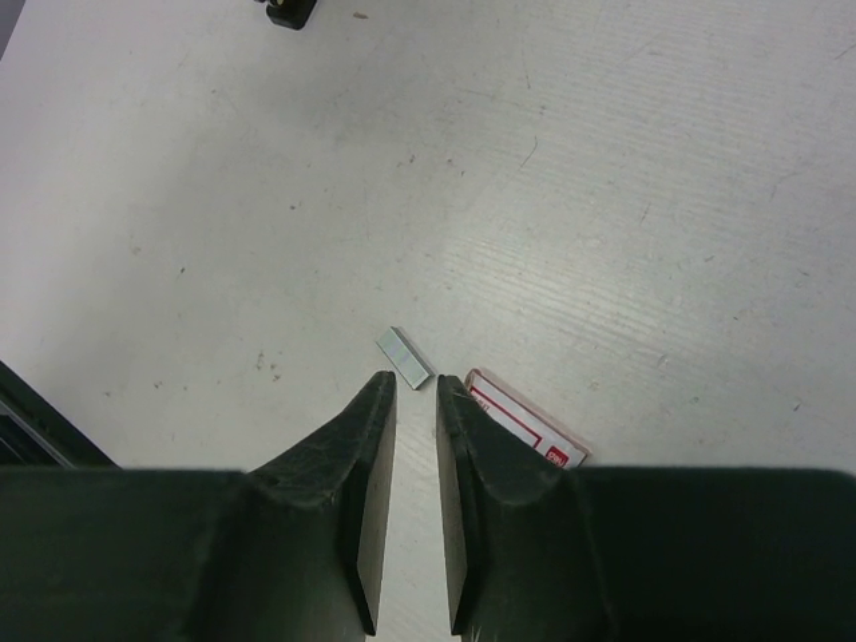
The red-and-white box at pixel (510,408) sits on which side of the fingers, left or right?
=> My answer: right.
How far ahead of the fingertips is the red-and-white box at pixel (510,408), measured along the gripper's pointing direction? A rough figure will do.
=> Around 0.05 metres to go.
